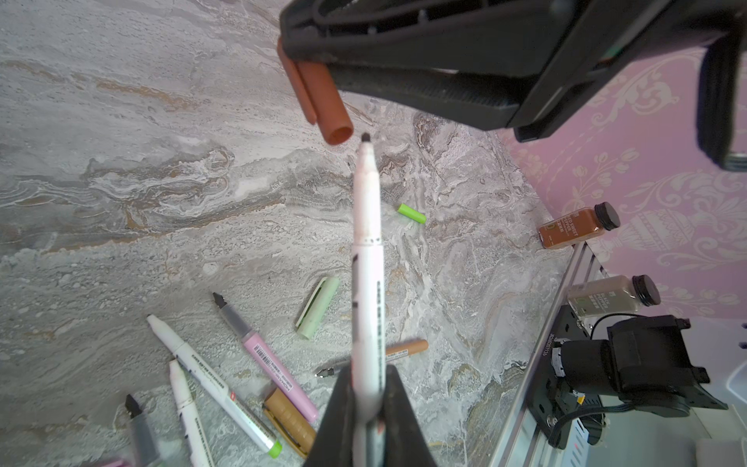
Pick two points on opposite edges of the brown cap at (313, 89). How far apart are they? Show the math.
Actual size ≈ 1.3 cm
Edge pixels: (297, 97), (333, 81)
Size in pixels = √((333 − 297)² + (97 − 81)²) = 39 px
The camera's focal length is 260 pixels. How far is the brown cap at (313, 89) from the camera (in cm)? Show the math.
Distance from the camera = focal length × actual size / size in pixels = 260 × 1.3 / 39 = 8.7 cm
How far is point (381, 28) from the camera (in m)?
0.08
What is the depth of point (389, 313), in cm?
28.2
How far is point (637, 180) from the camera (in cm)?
48.6
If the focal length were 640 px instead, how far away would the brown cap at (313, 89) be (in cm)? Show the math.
Distance from the camera = focal length × actual size / size in pixels = 640 × 1.3 / 39 = 21.3 cm
